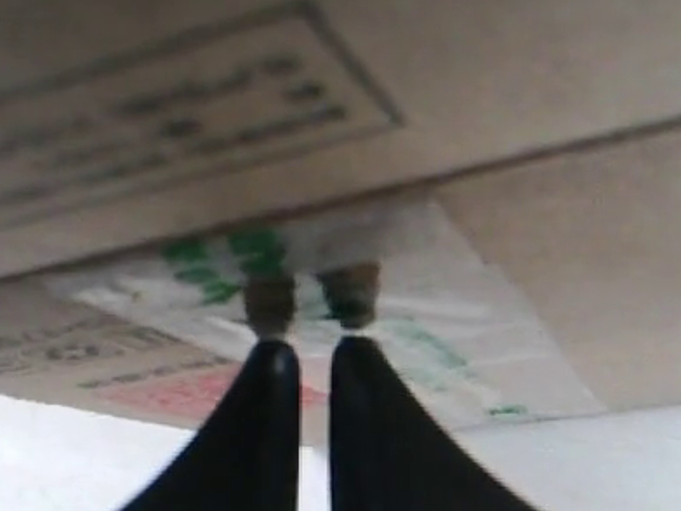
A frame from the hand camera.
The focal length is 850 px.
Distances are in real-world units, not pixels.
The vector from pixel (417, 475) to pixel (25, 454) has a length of 259 millimetres.
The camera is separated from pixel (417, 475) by 82 millimetres.
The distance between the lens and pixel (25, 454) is 306 millimetres.
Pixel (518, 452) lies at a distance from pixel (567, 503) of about 17 millimetres.
